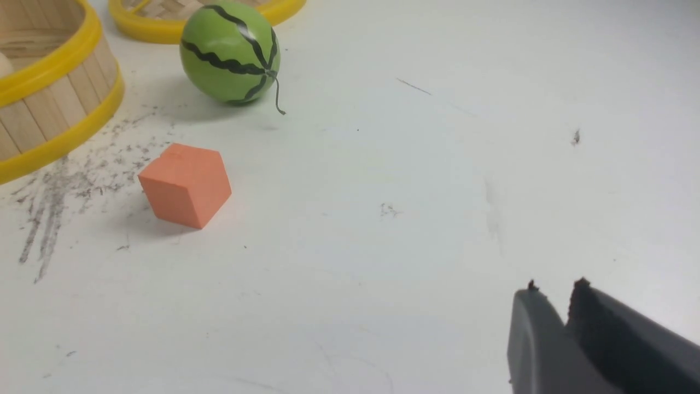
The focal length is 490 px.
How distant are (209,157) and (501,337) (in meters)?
0.199

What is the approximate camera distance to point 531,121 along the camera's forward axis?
0.378m

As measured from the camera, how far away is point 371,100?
410mm

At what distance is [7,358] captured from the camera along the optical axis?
0.252 m

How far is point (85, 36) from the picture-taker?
0.377 meters

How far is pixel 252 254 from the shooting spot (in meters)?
0.295

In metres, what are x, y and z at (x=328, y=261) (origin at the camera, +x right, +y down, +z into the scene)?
(-0.019, 0.032, 0.288)

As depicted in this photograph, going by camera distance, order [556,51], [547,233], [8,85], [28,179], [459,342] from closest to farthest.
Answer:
[459,342]
[547,233]
[8,85]
[28,179]
[556,51]

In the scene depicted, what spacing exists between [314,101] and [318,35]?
0.406 feet

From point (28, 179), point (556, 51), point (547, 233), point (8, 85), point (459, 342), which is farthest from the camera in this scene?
point (556, 51)

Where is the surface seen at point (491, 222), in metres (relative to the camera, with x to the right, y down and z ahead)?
(0.080, 0.010, 0.305)

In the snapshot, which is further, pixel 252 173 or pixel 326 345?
pixel 252 173

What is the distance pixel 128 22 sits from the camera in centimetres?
50.9

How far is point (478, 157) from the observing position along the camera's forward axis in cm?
35.0

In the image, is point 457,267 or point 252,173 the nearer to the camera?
point 457,267

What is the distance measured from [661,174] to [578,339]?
27.8cm

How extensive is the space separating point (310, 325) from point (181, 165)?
0.420 feet

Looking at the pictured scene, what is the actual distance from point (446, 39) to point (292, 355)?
0.353m

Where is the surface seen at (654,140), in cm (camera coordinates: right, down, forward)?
(20.9, -4.7, 35.4)

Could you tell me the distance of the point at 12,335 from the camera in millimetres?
262

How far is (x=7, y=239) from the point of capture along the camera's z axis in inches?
12.38

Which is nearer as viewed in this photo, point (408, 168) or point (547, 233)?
point (547, 233)
